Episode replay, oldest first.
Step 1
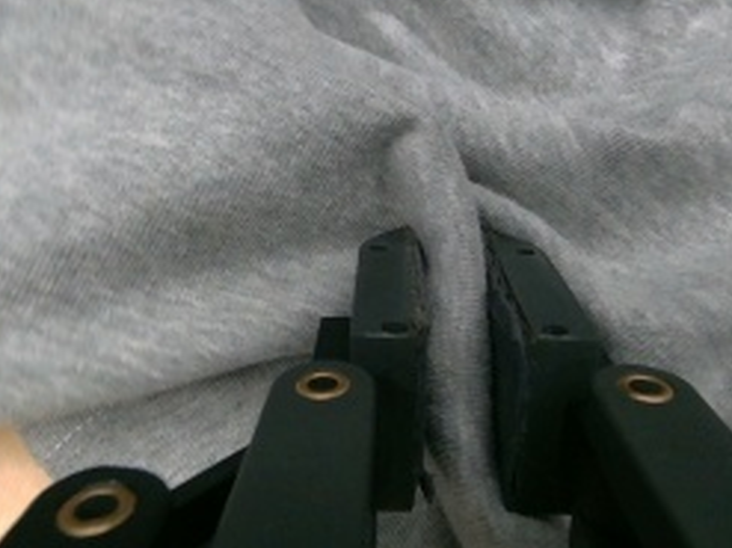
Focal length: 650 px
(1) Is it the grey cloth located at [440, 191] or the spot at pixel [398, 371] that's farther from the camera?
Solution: the grey cloth located at [440, 191]
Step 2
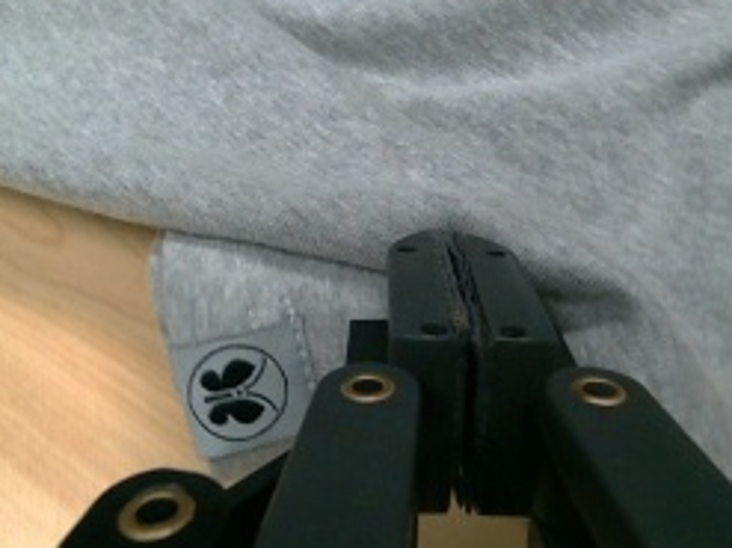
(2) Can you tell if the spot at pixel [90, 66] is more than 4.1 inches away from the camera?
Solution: yes
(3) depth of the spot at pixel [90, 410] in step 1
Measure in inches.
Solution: 4.0 inches
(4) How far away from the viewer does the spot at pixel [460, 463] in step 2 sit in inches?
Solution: 3.3 inches
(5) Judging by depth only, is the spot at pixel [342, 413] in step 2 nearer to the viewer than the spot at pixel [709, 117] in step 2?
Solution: yes
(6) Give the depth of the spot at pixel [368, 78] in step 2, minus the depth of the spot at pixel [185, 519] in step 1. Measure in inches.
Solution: 3.9 inches
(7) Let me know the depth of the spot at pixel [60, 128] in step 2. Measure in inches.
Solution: 5.9 inches
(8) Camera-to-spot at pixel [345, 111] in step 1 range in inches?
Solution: 4.2 inches
